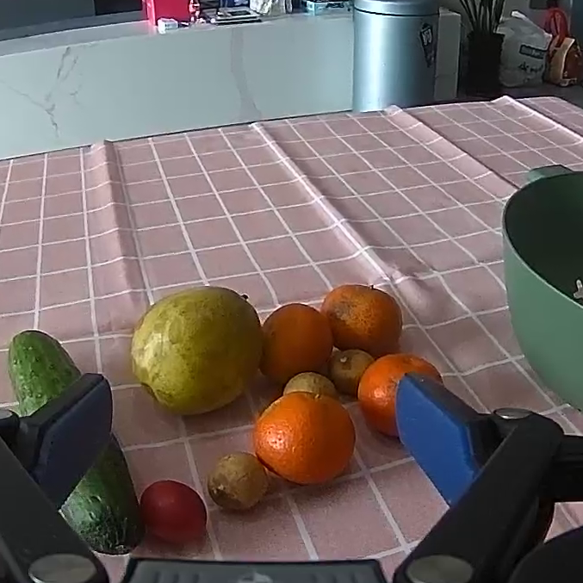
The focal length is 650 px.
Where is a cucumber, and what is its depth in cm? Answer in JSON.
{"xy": [103, 505], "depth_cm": 23.4}
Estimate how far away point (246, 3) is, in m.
1.944
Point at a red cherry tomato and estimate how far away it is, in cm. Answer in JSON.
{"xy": [175, 513], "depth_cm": 24.5}
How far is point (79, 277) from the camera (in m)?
0.443
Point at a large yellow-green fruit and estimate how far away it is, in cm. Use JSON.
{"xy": [195, 346], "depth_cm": 29.6}
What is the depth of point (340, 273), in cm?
43.7
